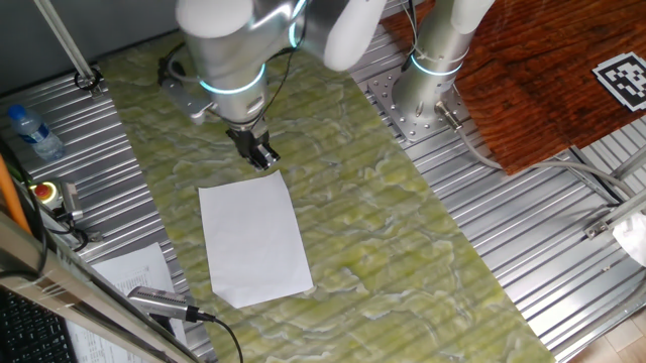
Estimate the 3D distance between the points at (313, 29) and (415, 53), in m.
0.535
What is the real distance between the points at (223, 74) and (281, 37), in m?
0.093
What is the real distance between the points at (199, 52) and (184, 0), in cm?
7.8
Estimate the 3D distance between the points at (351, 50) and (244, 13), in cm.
14.6
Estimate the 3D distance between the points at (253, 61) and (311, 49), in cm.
8.1
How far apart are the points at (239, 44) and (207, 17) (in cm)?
6.3
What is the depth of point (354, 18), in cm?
59.2
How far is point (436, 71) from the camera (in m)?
1.071
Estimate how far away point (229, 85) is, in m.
0.654
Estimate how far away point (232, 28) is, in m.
0.568
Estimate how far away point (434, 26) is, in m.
0.981
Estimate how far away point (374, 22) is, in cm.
62.6
